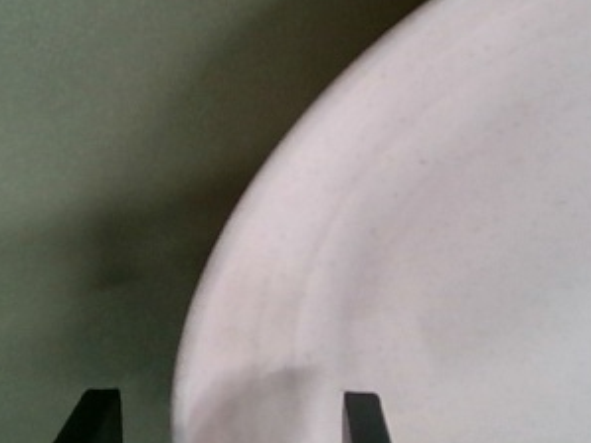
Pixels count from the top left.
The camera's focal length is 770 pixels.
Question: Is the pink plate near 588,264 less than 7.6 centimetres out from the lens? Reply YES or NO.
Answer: NO

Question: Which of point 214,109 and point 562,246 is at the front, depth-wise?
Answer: point 214,109

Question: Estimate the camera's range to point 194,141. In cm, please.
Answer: 14.6

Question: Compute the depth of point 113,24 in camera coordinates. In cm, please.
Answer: 13.3

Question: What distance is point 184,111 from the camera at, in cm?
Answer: 14.3

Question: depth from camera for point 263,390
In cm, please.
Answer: 15.8

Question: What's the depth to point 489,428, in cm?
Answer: 18.8

